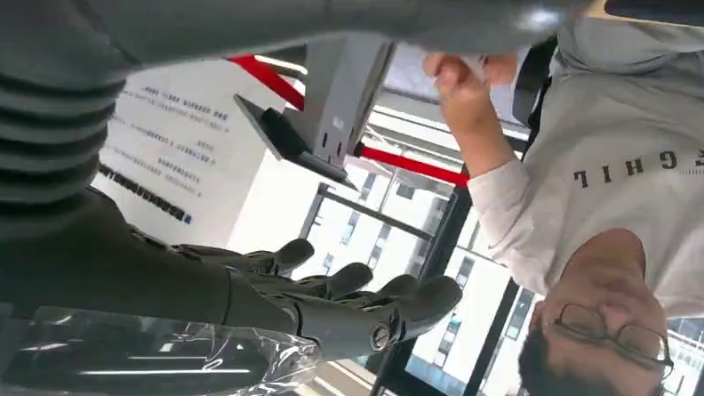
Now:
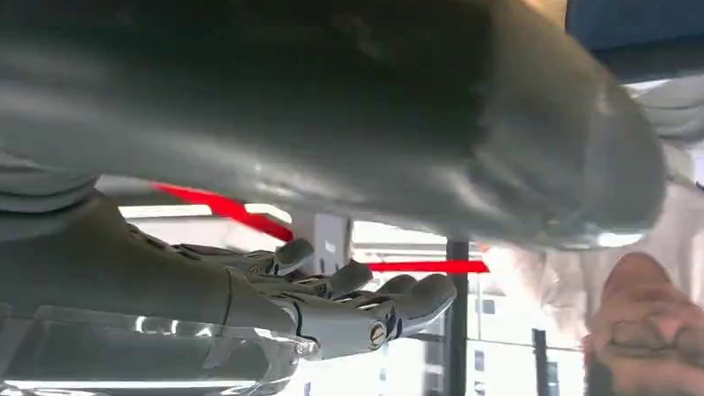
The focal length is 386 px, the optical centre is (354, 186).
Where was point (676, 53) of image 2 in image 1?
out of view
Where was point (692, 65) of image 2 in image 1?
out of view
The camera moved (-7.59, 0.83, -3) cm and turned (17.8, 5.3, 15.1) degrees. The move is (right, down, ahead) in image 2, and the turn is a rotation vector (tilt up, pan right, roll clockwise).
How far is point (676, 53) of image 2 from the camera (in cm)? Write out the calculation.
Match in image 1: out of view, so can't triangulate
Estimated depth ≈ 30.8 cm
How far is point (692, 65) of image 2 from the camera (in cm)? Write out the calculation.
Match in image 1: out of view, so can't triangulate
Estimated depth ≈ 29.6 cm
